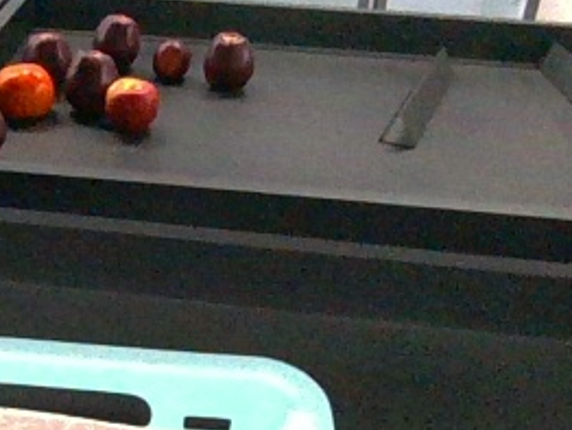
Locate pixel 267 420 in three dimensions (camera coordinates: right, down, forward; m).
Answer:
(-0.010, 0.109, 0.462)

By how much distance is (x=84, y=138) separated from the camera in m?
1.17

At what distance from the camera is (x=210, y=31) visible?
1.57 m

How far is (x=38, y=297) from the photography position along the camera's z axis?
2.672 feet

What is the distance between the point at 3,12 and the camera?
1.42 m

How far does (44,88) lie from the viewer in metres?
1.22

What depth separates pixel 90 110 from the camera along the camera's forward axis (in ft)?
4.04

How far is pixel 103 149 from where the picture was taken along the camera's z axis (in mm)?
1146

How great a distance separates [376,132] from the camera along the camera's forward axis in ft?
4.20

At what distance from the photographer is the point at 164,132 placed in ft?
3.98
